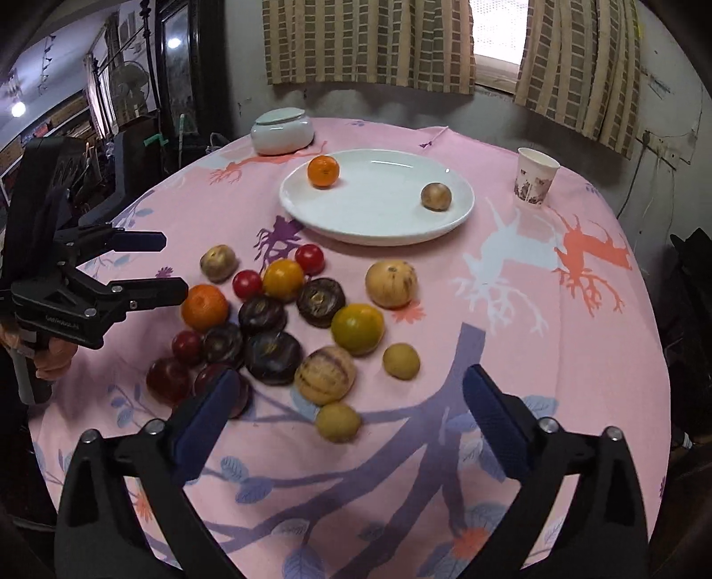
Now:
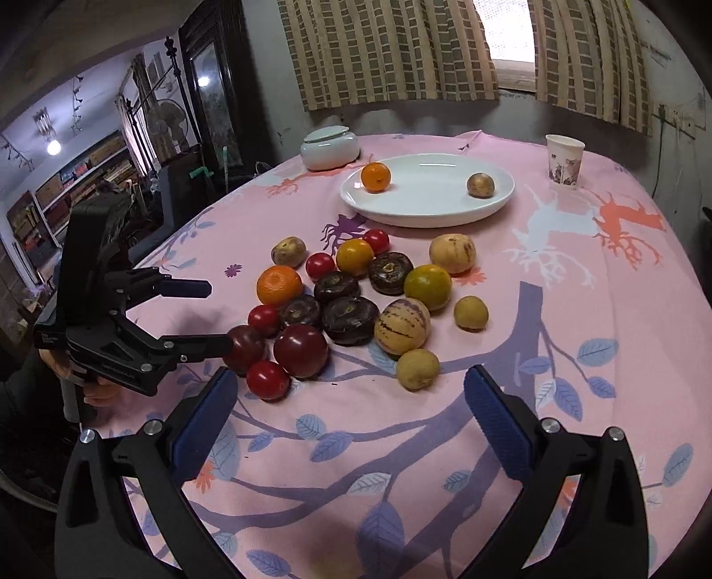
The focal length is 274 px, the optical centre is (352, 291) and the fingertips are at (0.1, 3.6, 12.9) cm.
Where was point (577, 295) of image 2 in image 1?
[524, 343]
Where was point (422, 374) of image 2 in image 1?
[339, 433]
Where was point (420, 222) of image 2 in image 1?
[361, 240]
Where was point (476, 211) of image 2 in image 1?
[425, 234]
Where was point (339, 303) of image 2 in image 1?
[261, 340]
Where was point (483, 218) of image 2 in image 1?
[433, 239]
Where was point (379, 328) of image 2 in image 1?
[298, 379]
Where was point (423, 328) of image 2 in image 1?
[345, 383]
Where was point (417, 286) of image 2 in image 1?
[344, 330]
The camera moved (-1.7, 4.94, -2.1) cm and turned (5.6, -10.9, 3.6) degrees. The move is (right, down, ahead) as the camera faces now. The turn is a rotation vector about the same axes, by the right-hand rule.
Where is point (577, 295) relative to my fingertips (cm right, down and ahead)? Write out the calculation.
In image 1: (524, 343)
Lens distortion: too large to triangulate
Depth ≈ 18.8 cm
Right of the camera ≈ 20.6 cm
Down from the camera ≈ 0.4 cm
From the fingertips = (right, down, depth) - fingertips = (20.6, 0.4, 18.8) - (0.1, 3.6, 12.9) = (20.5, -3.2, 5.9) cm
Would closing now pinch that exact spot? no
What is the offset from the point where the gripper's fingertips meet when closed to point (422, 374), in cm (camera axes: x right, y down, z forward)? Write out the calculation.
In image 1: (339, 433)
Lens distortion: too large to triangulate
Depth ≈ 16.4 cm
Right of the camera ≈ 4.4 cm
Down from the camera ≈ 5.3 cm
From the fingertips = (right, down, depth) - fingertips = (4.4, 5.3, 16.4) - (0.1, 3.6, 12.9) = (4.3, 1.7, 3.5) cm
Would closing now pinch that exact spot? no
